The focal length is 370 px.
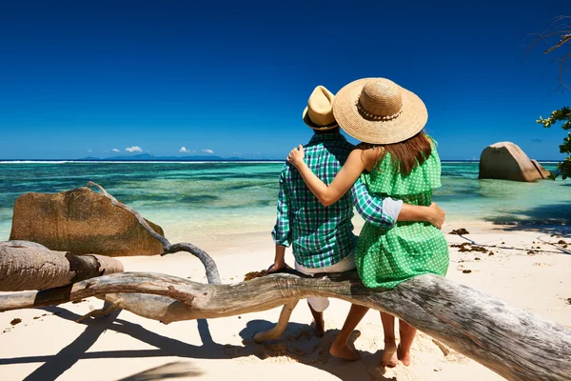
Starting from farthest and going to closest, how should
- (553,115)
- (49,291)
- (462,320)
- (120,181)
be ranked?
(120,181)
(553,115)
(49,291)
(462,320)

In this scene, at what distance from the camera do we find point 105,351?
9.91 feet

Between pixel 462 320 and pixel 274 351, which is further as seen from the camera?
pixel 274 351

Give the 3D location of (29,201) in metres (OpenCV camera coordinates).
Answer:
(-4.39, 0.19, 6.35)

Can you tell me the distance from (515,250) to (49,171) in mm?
44628

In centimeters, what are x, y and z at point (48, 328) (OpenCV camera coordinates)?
(-219, 127, 340)

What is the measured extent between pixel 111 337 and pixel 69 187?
69.7 feet

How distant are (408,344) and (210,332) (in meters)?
1.73

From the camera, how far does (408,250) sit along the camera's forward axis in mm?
2080

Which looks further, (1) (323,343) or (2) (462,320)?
(1) (323,343)

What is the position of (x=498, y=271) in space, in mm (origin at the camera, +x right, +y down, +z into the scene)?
(2835, 1084, 4930)

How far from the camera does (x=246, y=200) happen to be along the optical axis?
15.9 metres

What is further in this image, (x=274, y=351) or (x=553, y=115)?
(x=553, y=115)

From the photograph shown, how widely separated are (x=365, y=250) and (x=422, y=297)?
15.5 inches

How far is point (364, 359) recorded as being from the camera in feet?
9.37

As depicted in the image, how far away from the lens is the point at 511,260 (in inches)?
215

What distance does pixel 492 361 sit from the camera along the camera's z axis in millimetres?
1832

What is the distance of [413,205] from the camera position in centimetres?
204

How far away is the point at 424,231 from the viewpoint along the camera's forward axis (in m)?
2.11

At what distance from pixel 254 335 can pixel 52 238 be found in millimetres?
4848

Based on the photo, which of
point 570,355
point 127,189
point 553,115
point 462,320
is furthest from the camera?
point 127,189

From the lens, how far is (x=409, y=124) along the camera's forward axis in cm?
201

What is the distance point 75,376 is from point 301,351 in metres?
1.68
